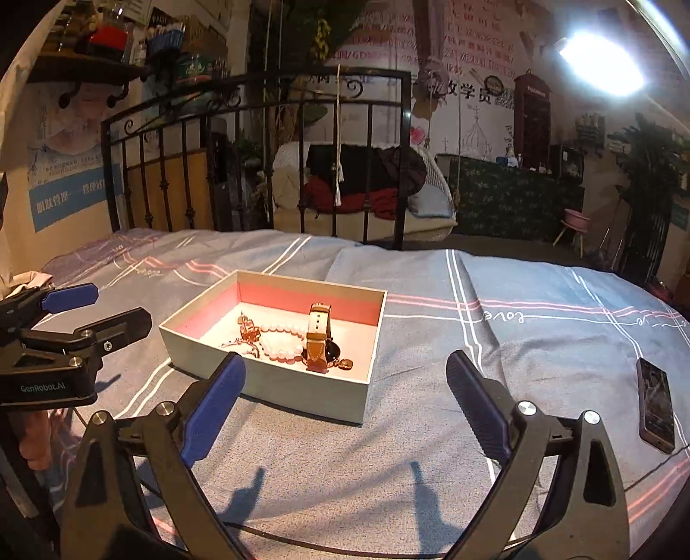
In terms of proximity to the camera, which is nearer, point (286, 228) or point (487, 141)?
point (286, 228)

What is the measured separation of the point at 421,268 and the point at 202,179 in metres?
0.838

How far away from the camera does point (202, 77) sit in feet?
3.136

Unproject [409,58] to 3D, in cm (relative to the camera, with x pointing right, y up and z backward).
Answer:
(65.2, 218.6, -190.1)

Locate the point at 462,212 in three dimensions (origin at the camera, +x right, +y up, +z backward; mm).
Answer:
(1070, 599, -2178)

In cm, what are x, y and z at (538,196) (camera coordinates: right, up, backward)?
(196.6, 83.6, -206.0)

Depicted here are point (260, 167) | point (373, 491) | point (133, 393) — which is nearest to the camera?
point (373, 491)

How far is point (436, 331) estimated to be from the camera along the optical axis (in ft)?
0.977

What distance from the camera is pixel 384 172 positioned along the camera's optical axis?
151.4 centimetres

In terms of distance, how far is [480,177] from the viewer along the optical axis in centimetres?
204.5

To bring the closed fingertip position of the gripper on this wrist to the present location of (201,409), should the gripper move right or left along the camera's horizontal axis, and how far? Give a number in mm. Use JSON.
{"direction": "left", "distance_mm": 46}

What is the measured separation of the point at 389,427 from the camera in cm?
17.8

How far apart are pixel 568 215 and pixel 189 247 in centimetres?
304.9

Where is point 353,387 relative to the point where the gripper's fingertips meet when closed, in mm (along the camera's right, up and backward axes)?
(5, -37, -41)

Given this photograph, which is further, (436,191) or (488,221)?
(488,221)

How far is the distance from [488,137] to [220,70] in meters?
2.649

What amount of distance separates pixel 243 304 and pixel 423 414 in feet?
0.865

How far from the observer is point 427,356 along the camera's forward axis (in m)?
0.256

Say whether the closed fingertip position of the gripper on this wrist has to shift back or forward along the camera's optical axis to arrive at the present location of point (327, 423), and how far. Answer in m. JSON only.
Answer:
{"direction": "forward", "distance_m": 0.056}

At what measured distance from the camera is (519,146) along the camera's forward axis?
217.0cm

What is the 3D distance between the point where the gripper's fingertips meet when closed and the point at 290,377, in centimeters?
7.2

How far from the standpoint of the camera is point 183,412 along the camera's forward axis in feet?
0.210

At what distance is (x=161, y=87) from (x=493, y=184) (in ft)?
8.859

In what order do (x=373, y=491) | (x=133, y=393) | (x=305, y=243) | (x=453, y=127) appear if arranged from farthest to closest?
1. (x=453, y=127)
2. (x=305, y=243)
3. (x=133, y=393)
4. (x=373, y=491)

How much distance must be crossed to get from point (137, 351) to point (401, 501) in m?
0.292

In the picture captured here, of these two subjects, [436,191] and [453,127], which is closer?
[436,191]

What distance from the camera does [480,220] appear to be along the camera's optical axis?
7.191ft
